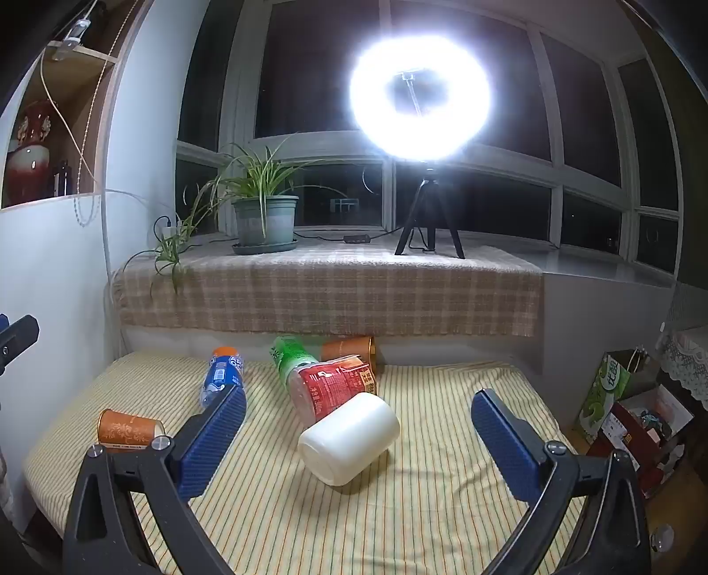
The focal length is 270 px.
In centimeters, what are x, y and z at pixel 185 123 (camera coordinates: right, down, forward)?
(-67.1, -70.5, 72.1)

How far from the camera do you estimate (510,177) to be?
1074 millimetres

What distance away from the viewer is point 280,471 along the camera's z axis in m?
0.269

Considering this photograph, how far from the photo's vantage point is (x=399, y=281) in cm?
45.0

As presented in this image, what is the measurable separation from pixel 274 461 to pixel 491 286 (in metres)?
0.441

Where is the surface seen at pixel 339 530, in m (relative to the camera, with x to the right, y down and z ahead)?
(-0.018, 0.223, 0.199)

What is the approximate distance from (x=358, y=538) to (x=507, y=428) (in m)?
0.224

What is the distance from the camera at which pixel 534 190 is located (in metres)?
1.110

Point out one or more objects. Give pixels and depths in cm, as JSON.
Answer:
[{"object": "striped mattress", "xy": [443, 509], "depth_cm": 21.6}, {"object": "green bottle", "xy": [290, 354], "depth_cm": 41.9}, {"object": "white cup", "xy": [350, 438], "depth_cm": 25.0}, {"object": "red bottle", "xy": [330, 383], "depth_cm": 32.8}, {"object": "blue bottle", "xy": [221, 372], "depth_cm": 35.5}]

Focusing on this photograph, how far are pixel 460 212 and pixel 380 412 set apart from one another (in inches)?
44.94

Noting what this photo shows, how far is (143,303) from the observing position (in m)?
0.478

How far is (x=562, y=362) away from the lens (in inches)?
20.06

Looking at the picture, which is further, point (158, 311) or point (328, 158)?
point (328, 158)

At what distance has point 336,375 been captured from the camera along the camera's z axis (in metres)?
0.340

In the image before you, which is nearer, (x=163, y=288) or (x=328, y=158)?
(x=163, y=288)

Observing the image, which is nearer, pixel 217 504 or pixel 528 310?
pixel 217 504

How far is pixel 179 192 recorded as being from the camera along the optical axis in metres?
0.734

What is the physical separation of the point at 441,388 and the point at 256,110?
1368 millimetres
